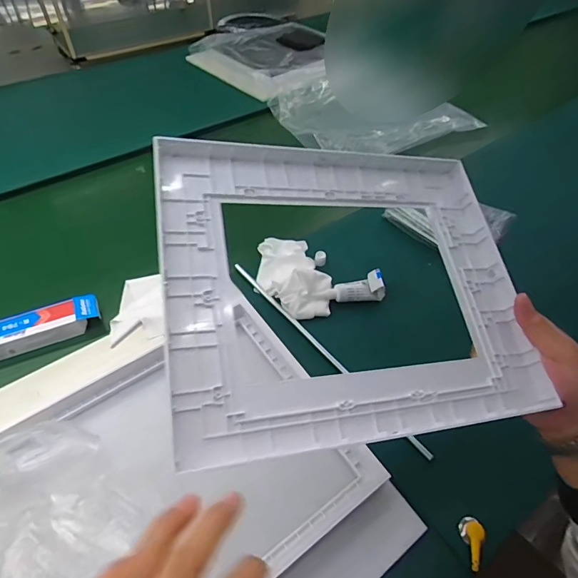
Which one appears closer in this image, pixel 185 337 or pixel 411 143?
pixel 185 337

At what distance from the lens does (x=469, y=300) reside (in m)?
0.362

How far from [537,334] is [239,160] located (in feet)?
0.951

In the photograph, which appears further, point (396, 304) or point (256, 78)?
point (256, 78)

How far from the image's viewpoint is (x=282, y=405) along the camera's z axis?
12.03 inches

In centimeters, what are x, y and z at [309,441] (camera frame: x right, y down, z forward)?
(1.3, 10.0, 26.5)

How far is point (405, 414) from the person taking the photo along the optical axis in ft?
0.973

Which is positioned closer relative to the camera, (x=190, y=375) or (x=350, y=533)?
(x=190, y=375)

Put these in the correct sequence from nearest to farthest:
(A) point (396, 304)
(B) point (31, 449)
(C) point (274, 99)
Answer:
1. (B) point (31, 449)
2. (A) point (396, 304)
3. (C) point (274, 99)

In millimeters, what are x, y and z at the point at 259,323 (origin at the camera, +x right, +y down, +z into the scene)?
(-37, 44, 509)

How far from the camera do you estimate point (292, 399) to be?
306 millimetres

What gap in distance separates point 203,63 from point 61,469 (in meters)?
1.010

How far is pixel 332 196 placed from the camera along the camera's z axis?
373mm

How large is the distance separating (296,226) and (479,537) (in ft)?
1.588

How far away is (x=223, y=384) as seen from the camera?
0.886 feet

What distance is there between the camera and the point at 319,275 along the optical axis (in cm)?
57.0

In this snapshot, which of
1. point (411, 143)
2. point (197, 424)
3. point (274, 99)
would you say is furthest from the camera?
point (274, 99)

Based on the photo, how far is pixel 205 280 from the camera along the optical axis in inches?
11.82

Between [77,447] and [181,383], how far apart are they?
0.187 metres

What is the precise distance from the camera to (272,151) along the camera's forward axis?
36.7 centimetres

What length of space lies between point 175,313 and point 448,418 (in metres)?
0.216

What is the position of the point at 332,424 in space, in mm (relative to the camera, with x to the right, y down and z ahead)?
(29, 93, 276)

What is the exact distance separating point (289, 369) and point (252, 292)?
0.144 m
